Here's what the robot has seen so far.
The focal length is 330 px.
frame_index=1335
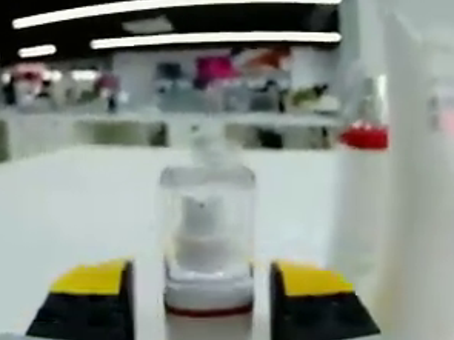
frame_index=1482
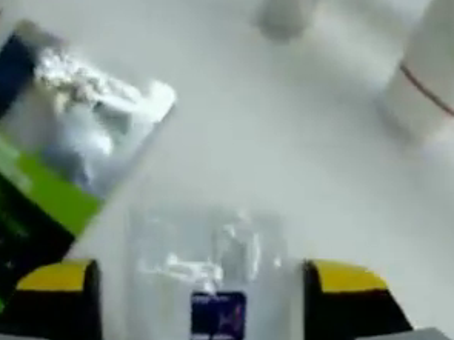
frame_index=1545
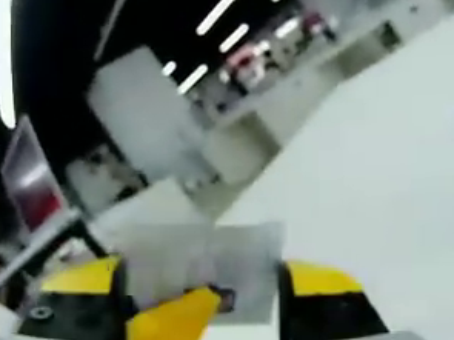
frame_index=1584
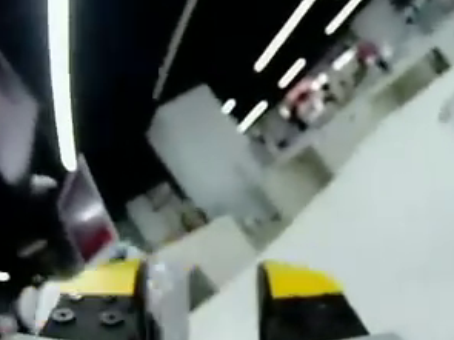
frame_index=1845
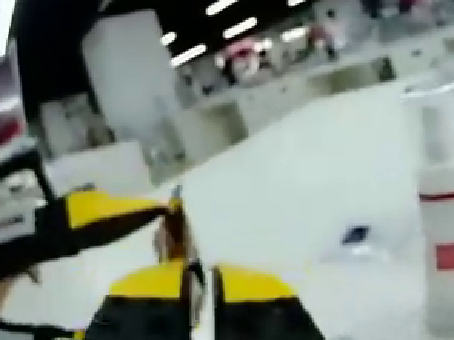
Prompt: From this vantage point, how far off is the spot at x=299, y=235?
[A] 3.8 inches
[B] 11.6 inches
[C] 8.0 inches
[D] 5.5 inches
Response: B

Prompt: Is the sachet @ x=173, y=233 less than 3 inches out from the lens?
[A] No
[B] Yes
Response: A

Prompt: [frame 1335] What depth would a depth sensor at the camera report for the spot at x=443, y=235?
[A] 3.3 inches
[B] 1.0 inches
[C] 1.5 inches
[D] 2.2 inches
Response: A

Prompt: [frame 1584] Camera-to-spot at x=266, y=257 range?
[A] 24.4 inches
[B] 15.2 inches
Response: A

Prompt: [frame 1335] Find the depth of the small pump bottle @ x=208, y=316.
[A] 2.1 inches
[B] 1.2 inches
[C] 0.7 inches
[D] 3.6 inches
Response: D

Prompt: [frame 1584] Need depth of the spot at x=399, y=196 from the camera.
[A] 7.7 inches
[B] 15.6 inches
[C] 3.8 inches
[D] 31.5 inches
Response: B

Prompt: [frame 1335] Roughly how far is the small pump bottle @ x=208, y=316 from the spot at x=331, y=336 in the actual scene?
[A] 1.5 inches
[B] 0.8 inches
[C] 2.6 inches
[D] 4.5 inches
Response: A

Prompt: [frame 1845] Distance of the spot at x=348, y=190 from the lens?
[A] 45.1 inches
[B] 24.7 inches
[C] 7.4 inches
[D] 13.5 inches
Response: D

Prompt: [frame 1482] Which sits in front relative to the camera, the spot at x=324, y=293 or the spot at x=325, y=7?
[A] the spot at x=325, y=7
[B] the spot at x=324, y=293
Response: B

